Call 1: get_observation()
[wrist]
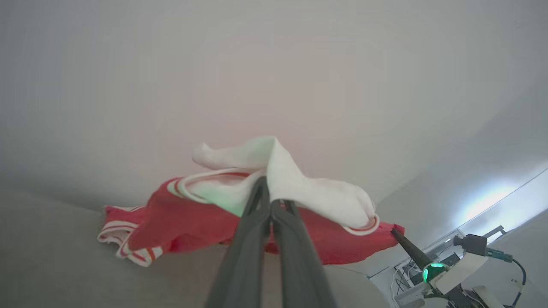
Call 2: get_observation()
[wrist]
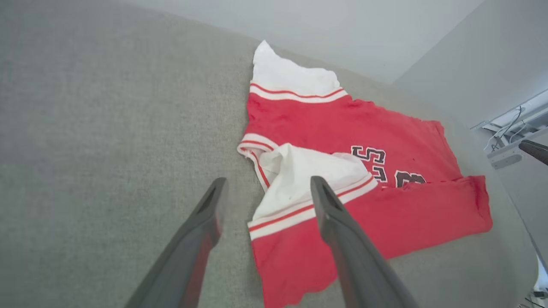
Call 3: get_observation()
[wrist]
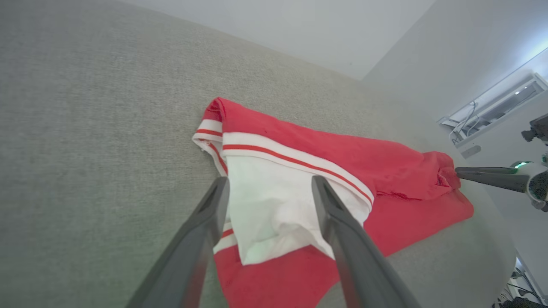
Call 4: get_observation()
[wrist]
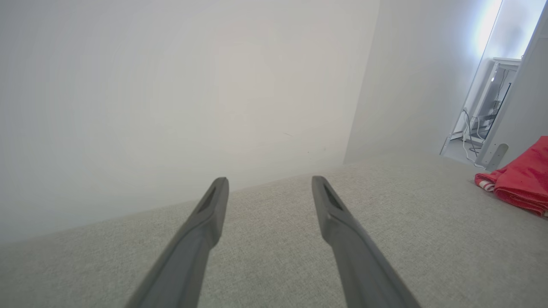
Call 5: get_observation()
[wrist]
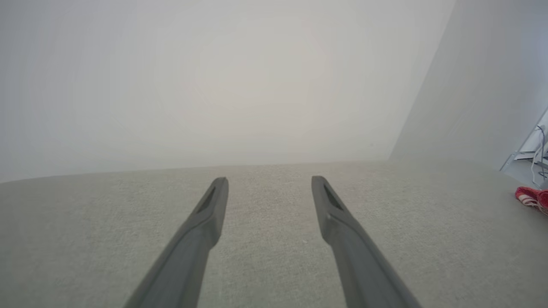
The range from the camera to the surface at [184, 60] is 17 in.
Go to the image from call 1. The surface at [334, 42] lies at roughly 13 in from the camera.
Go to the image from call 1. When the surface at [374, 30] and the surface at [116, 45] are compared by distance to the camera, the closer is the surface at [116, 45].
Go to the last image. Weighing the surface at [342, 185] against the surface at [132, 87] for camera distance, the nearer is the surface at [342, 185].
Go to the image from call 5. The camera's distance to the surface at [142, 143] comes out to 19 in.
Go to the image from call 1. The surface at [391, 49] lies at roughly 14 in from the camera.
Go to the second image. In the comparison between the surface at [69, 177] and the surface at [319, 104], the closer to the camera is the surface at [69, 177].
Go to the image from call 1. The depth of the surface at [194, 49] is 11 in.
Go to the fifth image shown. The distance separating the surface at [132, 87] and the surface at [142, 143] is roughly 5 in.
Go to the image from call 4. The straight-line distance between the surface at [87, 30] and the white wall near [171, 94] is 6 in.
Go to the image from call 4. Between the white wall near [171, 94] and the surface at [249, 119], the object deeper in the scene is the surface at [249, 119].
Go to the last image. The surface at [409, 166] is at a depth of 17 in.
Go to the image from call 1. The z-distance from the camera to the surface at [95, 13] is 9 in.
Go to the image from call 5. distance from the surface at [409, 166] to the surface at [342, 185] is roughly 8 in
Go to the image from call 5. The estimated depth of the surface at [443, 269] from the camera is 8 in.
